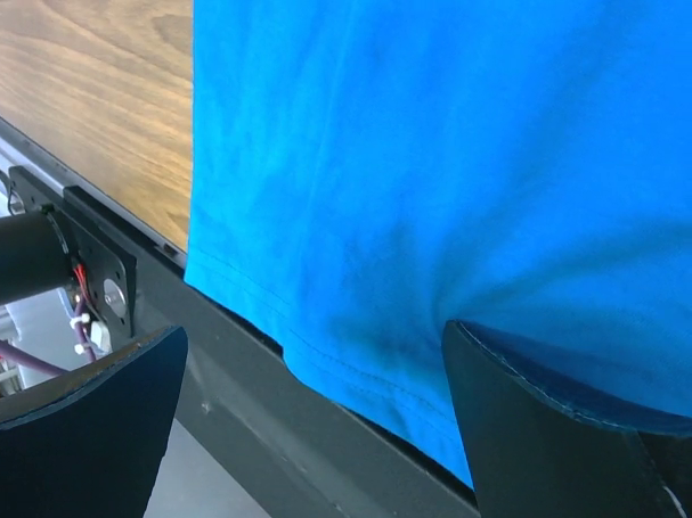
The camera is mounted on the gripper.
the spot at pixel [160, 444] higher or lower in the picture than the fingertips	Lower.
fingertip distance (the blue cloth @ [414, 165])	6 cm.
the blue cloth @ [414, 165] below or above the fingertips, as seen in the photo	Above.
